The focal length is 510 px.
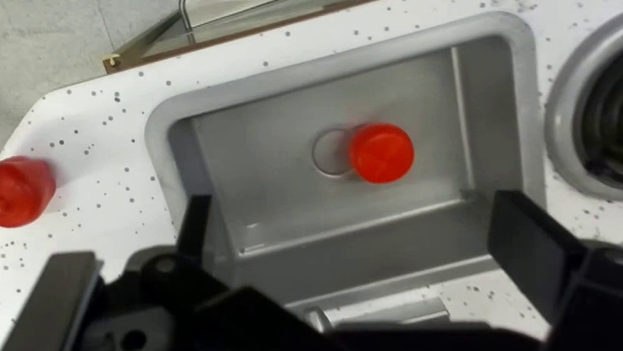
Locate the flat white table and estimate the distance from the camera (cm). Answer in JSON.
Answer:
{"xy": [108, 196], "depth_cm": 33.8}

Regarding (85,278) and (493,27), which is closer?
(85,278)

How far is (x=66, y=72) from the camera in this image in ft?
2.717

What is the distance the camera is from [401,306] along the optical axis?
386 millimetres

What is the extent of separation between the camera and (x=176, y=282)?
4.09 inches

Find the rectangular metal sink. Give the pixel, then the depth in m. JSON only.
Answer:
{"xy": [269, 182], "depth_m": 0.417}

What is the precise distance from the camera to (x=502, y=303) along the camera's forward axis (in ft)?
1.293

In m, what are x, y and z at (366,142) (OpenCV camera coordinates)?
(0.041, -0.025, 0.392)

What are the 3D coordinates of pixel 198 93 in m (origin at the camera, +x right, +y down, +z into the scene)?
(-0.073, -0.053, 0.321)

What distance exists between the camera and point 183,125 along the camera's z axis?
36.8cm

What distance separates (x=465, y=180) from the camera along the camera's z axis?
1.382ft

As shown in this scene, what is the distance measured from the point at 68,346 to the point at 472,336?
69mm

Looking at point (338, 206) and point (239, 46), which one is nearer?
point (239, 46)

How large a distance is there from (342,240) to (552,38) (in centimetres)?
21.0

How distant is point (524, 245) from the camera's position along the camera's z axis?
144 mm

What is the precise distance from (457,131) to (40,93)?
72.6cm

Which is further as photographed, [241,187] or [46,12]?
[46,12]

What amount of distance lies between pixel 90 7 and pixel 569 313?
86.5cm

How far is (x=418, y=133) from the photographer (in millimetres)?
414
